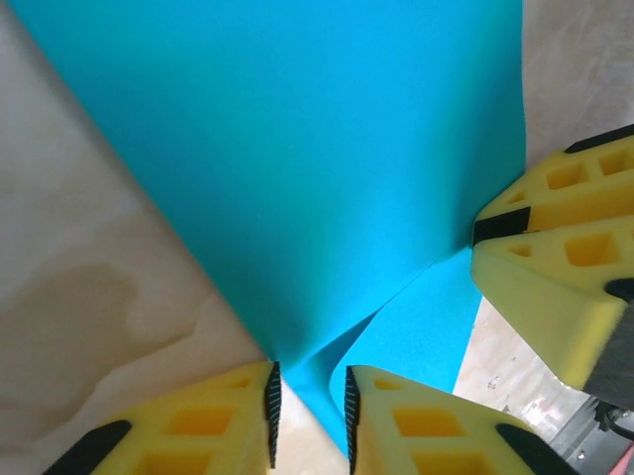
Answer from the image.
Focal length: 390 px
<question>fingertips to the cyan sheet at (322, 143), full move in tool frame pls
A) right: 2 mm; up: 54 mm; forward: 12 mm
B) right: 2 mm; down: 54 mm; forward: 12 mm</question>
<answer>A)</answer>
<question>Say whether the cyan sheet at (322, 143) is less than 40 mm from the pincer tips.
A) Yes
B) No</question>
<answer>B)</answer>
